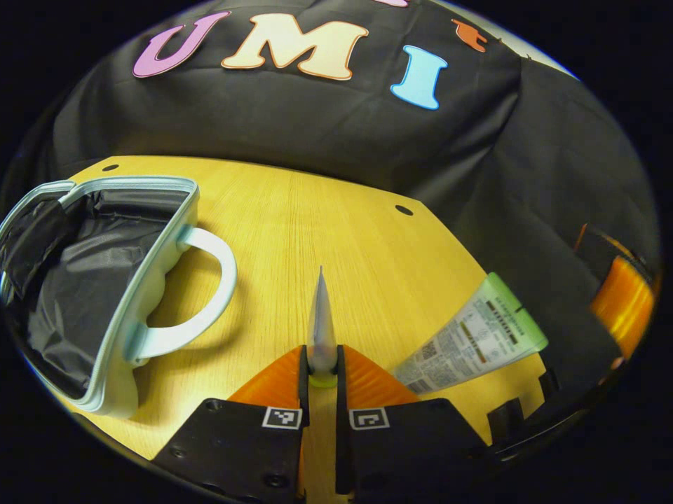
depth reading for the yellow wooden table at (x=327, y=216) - 406 millimetres
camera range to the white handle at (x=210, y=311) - 131 millimetres
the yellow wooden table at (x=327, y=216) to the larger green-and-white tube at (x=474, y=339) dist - 346 millimetres
